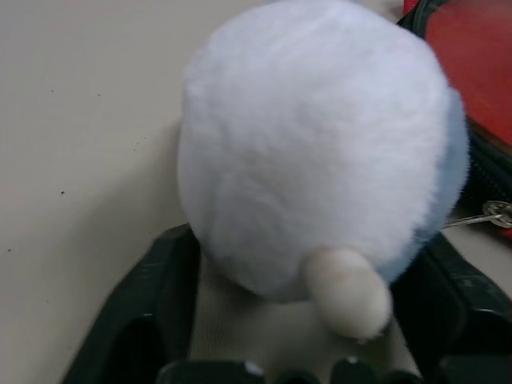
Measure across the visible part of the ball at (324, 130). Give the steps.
True size: about 6.6 cm
Endpoints: (237, 282), (387, 21)
Size in the image = sqrt((387 - 237)^2 + (282 - 21)^2) = 301 px
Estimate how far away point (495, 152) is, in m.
0.097
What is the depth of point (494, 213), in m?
0.095
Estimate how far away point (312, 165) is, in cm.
5.6
